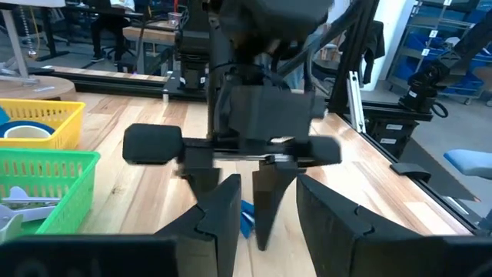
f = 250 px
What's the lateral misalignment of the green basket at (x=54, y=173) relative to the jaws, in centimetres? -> 20.1 centimetres to the left.
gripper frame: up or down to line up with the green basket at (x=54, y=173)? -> Down.
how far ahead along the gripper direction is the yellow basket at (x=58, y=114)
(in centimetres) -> 23.5 centimetres.
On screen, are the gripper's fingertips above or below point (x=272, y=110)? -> Below.
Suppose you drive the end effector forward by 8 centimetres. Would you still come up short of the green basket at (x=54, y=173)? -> Yes.
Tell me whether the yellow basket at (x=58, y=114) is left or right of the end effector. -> Left.
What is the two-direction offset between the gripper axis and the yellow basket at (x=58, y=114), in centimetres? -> 27.2 centimetres to the left and 2.6 centimetres down.
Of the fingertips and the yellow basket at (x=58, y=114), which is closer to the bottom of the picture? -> The fingertips.
